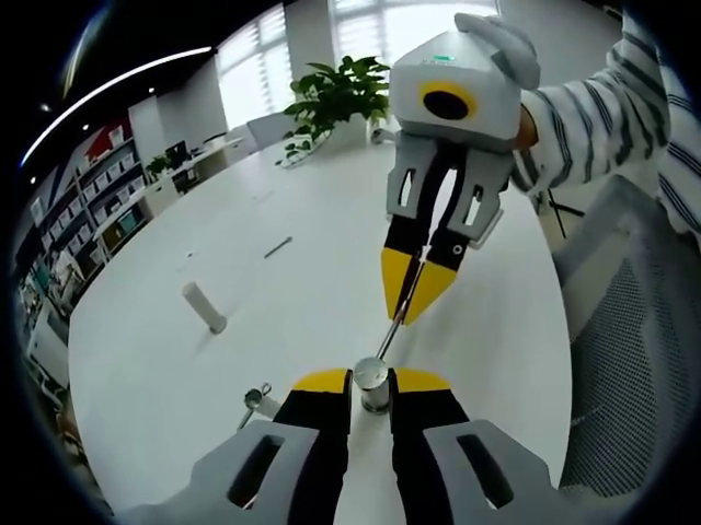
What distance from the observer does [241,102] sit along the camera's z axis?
2.59m

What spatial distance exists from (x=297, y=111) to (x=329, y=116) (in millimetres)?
118

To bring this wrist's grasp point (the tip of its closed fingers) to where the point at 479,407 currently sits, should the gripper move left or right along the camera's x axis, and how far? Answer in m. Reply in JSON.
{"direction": "right", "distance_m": 0.085}

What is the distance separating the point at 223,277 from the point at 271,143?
117.2cm

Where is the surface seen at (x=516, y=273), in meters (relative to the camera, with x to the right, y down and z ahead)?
(0.182, 0.008, 0.239)

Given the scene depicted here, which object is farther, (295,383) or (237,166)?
(237,166)

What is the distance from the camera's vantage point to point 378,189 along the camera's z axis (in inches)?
17.16

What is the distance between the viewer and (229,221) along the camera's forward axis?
16.74 inches

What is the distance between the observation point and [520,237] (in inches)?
11.33

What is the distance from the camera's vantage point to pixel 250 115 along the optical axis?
271.9 centimetres

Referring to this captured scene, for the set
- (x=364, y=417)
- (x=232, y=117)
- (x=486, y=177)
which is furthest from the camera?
(x=232, y=117)

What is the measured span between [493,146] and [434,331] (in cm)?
16.1

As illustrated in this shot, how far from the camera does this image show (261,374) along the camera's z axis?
18.2 cm

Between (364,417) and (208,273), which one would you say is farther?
(208,273)

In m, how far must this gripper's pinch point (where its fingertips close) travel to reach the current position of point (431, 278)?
0.07

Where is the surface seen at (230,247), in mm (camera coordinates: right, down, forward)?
(-230, -33, 345)

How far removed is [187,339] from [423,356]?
0.27 meters

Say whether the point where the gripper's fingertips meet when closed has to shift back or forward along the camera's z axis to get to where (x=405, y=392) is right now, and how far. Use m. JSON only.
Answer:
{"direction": "back", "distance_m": 0.034}

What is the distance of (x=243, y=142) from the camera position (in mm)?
2492

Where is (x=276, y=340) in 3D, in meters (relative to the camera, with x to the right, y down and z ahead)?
(-0.089, 0.072, 0.209)

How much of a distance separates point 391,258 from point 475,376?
12.3 centimetres

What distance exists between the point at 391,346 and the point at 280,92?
3433 millimetres

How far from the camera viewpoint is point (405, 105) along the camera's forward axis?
102 millimetres

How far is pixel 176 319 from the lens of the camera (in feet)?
0.77

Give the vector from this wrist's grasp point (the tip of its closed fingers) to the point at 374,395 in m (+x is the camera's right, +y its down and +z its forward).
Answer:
(0.001, 0.020, 0.012)

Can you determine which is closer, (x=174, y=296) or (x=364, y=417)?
(x=364, y=417)

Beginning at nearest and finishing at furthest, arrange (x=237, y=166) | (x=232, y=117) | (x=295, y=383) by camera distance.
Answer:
1. (x=295, y=383)
2. (x=237, y=166)
3. (x=232, y=117)
